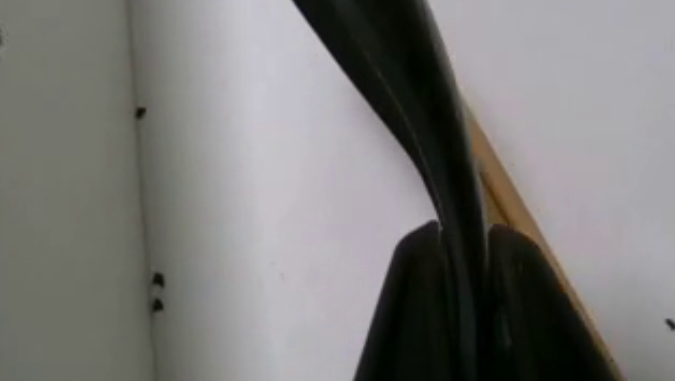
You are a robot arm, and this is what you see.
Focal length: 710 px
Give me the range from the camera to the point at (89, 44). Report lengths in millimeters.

Around 192 millimeters.

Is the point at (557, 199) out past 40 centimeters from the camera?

No.

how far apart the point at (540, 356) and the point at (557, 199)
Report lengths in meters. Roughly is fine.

Around 0.11 meters.

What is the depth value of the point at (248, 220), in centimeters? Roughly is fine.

Around 20 centimeters.

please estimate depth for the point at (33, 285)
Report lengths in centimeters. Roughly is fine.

Around 15 centimeters.

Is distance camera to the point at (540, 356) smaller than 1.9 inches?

No.

